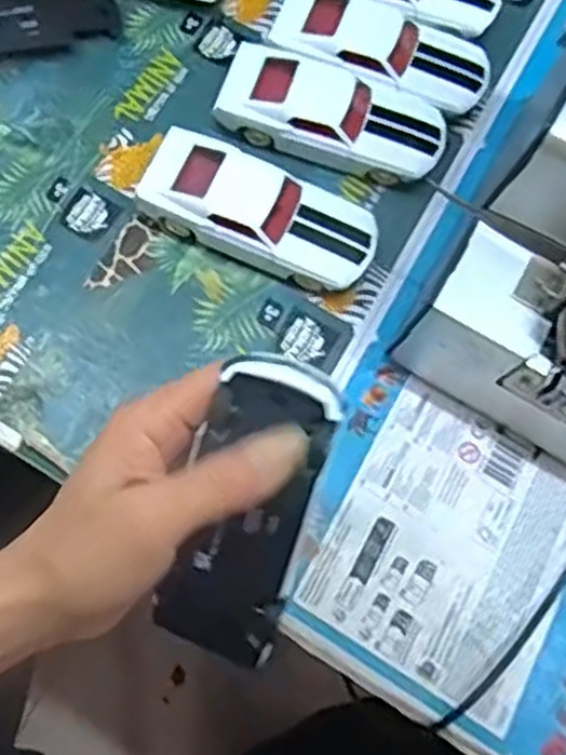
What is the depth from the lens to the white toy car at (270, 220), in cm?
44.0
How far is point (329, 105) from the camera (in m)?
0.449
